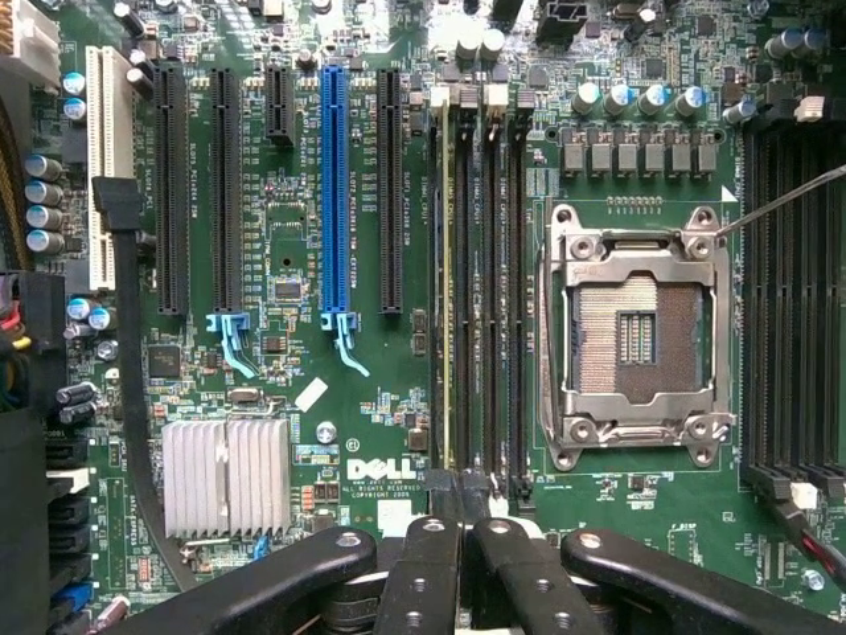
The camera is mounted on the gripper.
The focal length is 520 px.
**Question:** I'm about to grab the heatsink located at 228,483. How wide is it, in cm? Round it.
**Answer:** Approximately 4cm.

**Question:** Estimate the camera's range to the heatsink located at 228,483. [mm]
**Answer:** Approximately 192mm.

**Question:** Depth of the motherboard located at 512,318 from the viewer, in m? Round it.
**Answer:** Approximately 0.20m.

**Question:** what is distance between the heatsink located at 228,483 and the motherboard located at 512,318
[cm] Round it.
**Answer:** Approximately 12cm.

